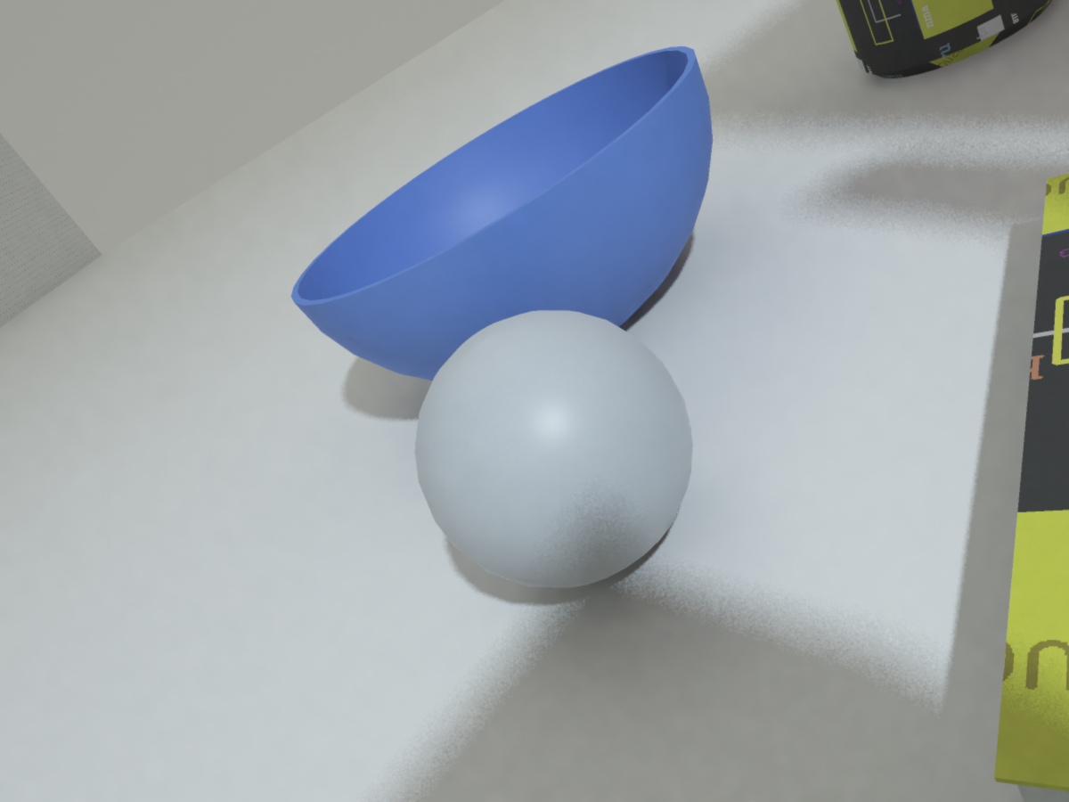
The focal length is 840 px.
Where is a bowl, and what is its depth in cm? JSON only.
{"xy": [542, 243], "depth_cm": 25.8}
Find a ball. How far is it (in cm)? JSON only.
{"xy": [553, 448], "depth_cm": 17.2}
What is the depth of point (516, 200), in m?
0.42
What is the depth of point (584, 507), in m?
0.17
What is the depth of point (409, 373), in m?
0.32
